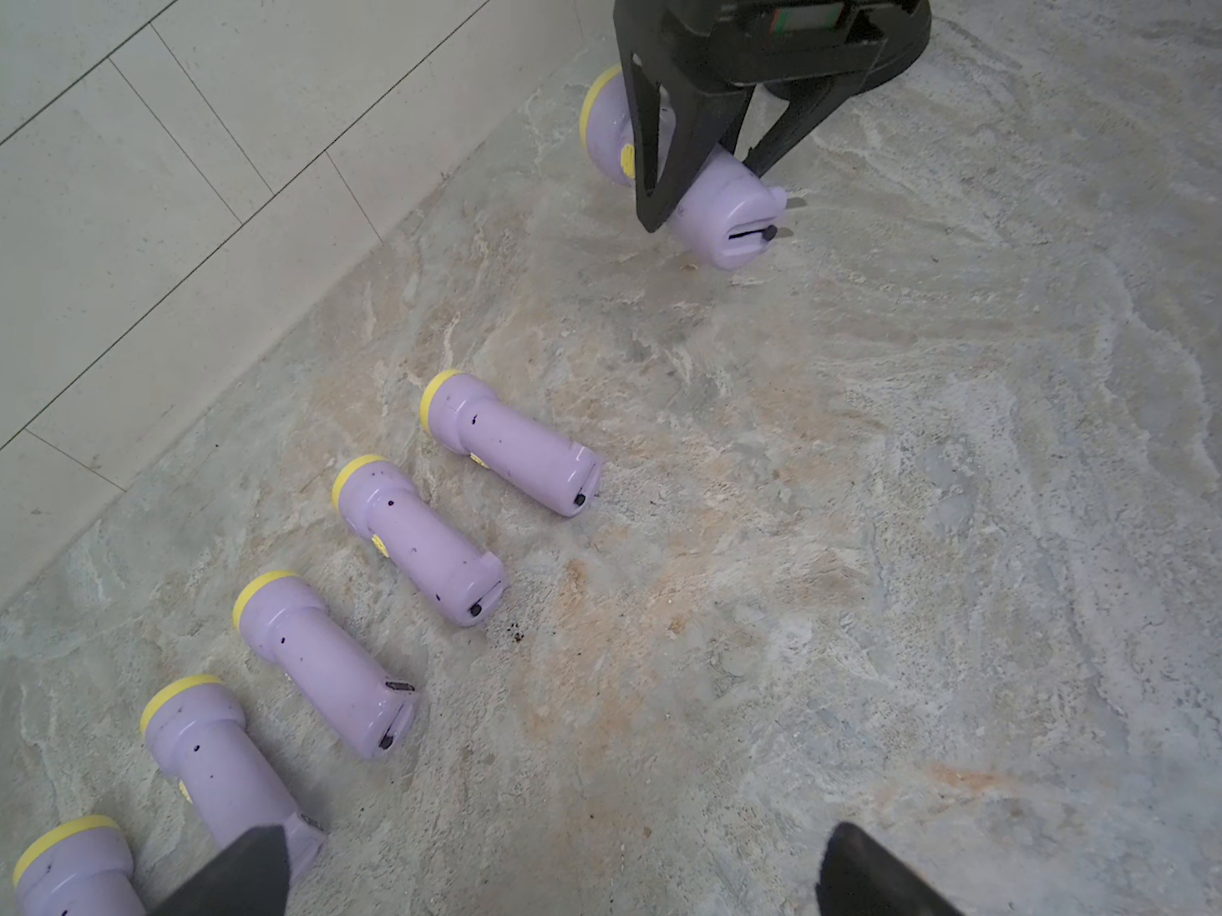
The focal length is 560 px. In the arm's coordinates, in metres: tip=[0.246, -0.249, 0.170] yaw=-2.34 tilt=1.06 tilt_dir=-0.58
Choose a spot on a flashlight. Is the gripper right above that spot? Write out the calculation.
Flashlight: at (721, 206)
Where the gripper would land: (685, 876)
Gap right in the image ≈ 0.061 m
Gap up in the image ≈ 0.242 m
Image right, in the arm's axes = (cos(yaw), sin(yaw)) = (cos(-2.34), sin(-2.34)) = (-0.696, -0.718)
Image up, in the arm's axes = (-sin(yaw), cos(yaw)) = (0.718, -0.696)
Move = gap right · image right + gap up · image up = 0.061 · (-0.696, -0.718) + 0.242 · (0.718, -0.696) = (0.131, -0.212) m
Goal = tip + move = (0.246, -0.249) + (0.131, -0.212) = (0.377, -0.461) m
Distance to move = √(0.131² + (-0.212)²) = 0.249 m
Lined up (within 0.02 m)? 0.249 ≥ 0.02, so no
